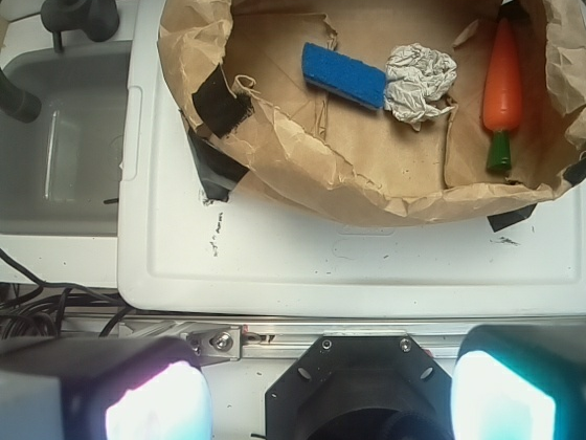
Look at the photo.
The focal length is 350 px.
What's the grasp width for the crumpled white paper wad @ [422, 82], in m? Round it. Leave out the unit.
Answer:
0.04
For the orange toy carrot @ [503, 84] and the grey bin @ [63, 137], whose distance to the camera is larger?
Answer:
grey bin
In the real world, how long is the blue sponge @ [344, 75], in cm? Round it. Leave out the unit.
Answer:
7
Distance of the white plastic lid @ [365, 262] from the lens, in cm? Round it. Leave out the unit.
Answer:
28
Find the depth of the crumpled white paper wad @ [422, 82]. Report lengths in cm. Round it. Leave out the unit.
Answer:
26
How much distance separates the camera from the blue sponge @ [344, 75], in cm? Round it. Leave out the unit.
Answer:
26
